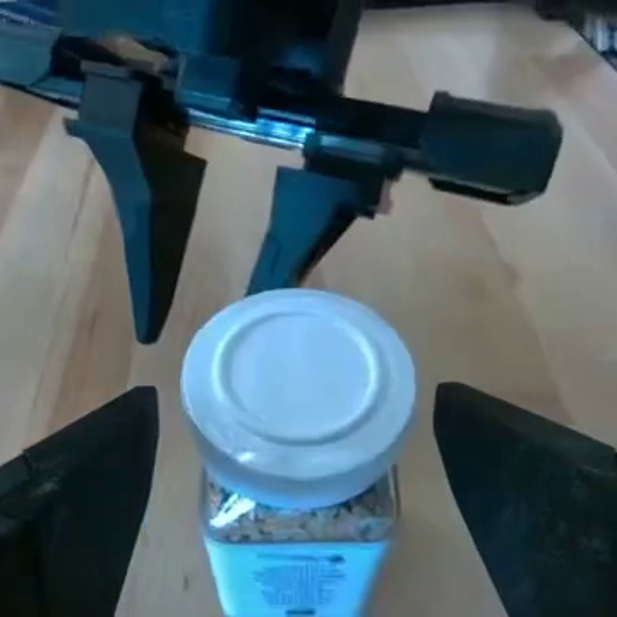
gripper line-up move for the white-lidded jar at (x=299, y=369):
0 cm to the right, 1 cm up
